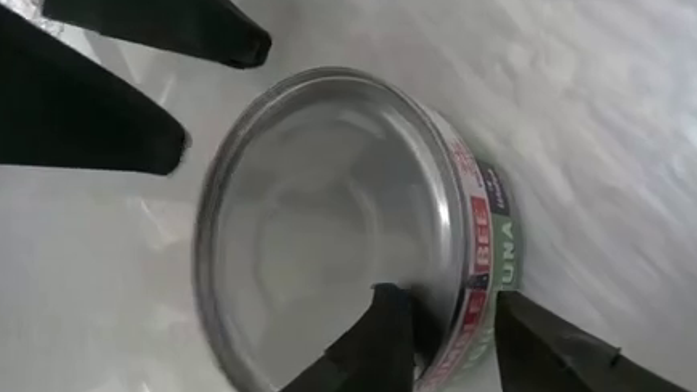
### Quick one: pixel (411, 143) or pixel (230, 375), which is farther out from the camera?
Pixel (230, 375).

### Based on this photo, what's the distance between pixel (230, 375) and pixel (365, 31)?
10.8 cm.

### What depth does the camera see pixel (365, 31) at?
16.6 cm.

